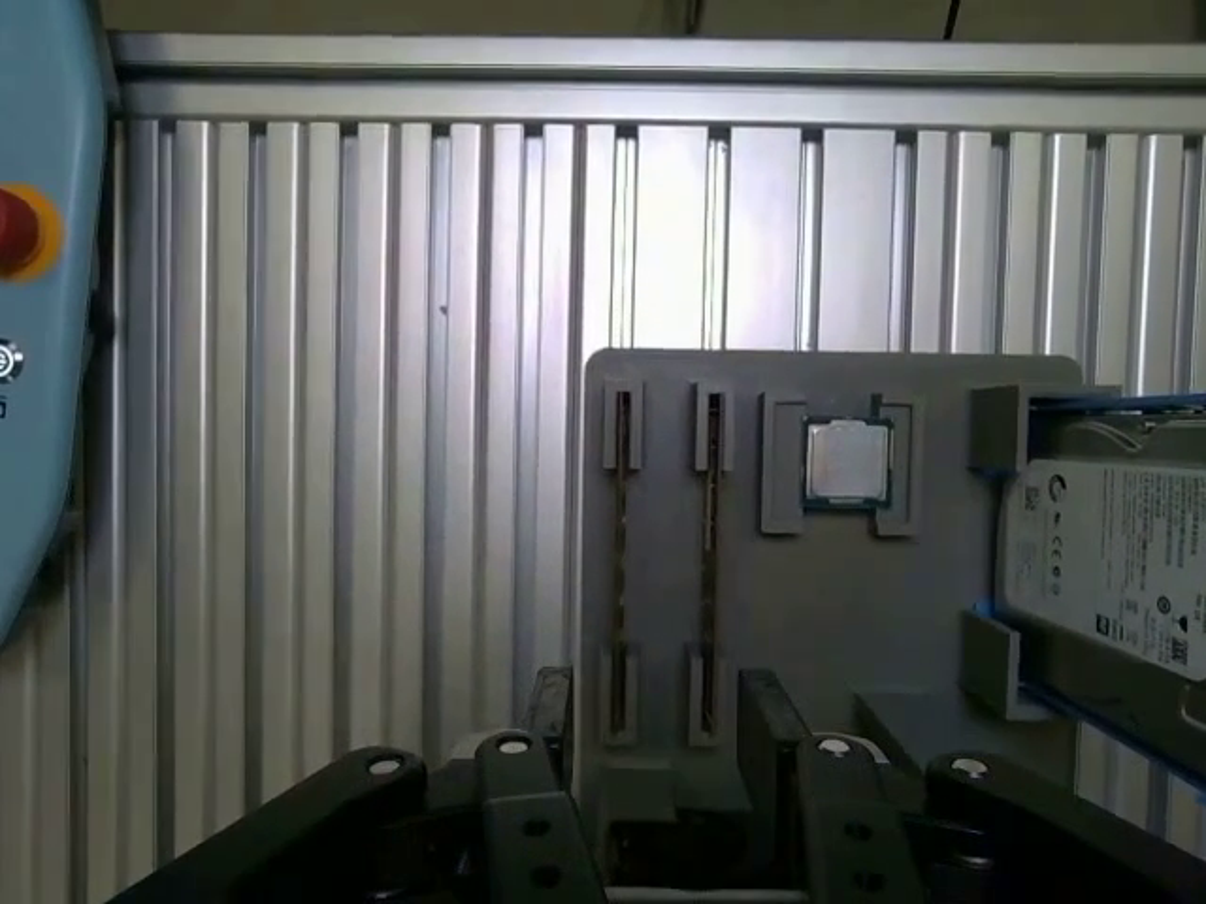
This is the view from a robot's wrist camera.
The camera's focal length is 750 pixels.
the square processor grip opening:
35 millimetres.
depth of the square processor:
298 millimetres.
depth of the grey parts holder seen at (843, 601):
311 millimetres.
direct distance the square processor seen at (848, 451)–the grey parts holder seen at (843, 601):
64 millimetres.
